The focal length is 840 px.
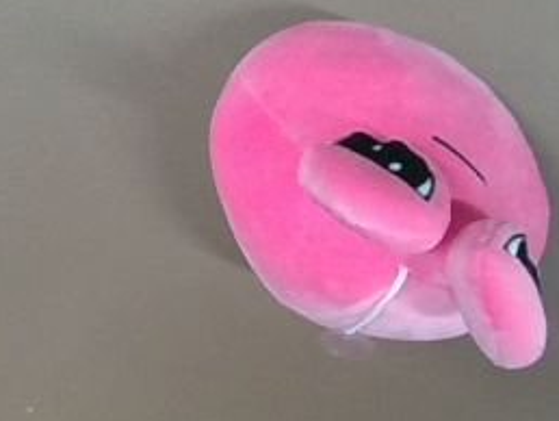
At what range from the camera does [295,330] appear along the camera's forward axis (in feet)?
1.747

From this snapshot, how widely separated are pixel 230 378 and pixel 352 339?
8.3 centimetres

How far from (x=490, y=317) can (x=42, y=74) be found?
0.298m

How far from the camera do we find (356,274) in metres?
0.381

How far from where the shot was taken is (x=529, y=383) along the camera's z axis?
0.538 meters

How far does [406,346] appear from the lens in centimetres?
53.3

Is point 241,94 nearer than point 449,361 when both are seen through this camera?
Yes

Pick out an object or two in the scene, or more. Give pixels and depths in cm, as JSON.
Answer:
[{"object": "pink toy", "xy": [375, 187], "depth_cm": 32.0}]

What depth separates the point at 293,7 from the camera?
0.473 m

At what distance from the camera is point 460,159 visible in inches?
14.84

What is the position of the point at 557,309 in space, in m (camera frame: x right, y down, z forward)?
(0.170, 0.060, 0.523)

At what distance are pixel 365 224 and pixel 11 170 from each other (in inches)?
10.85

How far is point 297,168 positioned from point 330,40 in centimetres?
7.4

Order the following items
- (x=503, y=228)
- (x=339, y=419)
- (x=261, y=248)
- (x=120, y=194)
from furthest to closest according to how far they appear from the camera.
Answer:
(x=339, y=419) > (x=120, y=194) > (x=261, y=248) > (x=503, y=228)

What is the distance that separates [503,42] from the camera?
0.475 metres

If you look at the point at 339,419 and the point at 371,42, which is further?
the point at 339,419

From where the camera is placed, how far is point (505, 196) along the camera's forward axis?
1.296ft

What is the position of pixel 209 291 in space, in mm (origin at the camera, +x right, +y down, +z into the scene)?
(-45, 51, 527)
